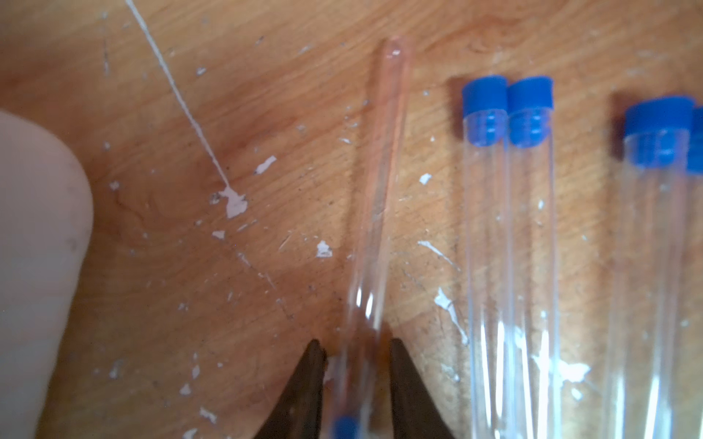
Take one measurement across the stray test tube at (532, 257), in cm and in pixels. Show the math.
Physical span: about 1.8 cm
Endpoints: (509, 257), (556, 257)
Span in the image = 556 - 509 = 47 px
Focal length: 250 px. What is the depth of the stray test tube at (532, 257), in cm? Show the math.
Distance = focal length * physical span / span in the image = 250 * 1.8 / 47 = 9.6 cm
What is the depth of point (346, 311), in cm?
9.9
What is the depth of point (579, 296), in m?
0.093
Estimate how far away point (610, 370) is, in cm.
9.0
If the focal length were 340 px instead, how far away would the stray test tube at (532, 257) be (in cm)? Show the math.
Distance = focal length * physical span / span in the image = 340 * 1.8 / 47 = 13.0 cm
